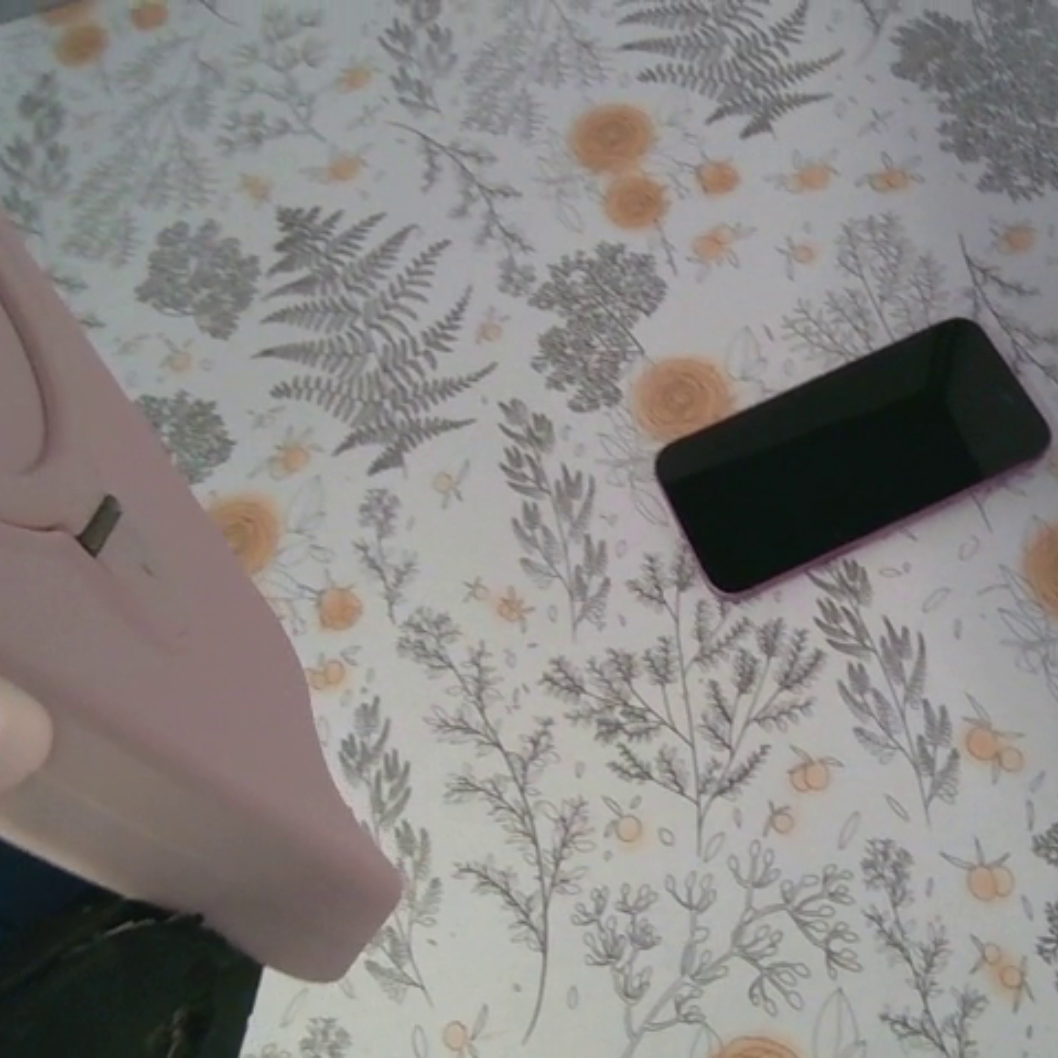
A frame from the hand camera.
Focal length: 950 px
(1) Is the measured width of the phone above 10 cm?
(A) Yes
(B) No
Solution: (B) No
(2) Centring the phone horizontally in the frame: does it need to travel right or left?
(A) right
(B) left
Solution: (B) left
